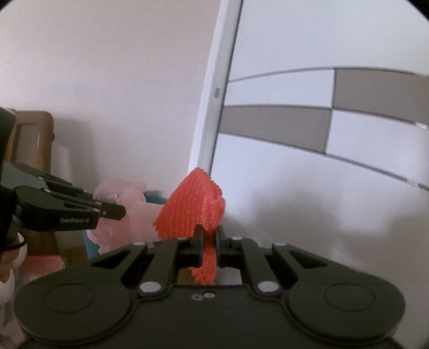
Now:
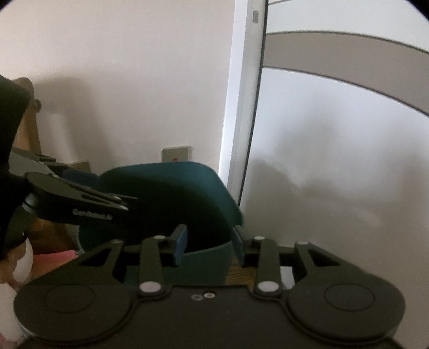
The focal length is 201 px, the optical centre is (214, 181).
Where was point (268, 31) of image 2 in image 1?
[225, 105]
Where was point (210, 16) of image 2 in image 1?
[185, 90]
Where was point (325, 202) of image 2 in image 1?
[255, 228]
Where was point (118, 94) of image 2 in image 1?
[113, 142]
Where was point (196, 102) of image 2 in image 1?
[168, 156]
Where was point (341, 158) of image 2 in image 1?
[264, 194]
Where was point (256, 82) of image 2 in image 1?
[213, 144]
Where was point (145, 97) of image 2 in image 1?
[132, 148]
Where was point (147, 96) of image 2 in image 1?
[133, 147]
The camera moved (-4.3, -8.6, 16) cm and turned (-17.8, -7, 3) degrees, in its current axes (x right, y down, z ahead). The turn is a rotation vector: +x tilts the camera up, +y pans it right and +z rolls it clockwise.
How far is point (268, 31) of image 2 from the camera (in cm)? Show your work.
Match in image 1: (225, 105)
Lens distortion: too large to triangulate
Depth by eye ≈ 38.8 cm
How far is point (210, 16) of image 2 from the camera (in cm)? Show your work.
Match in image 1: (185, 90)
Lens distortion: too large to triangulate
Depth by eye ≈ 39.3 cm
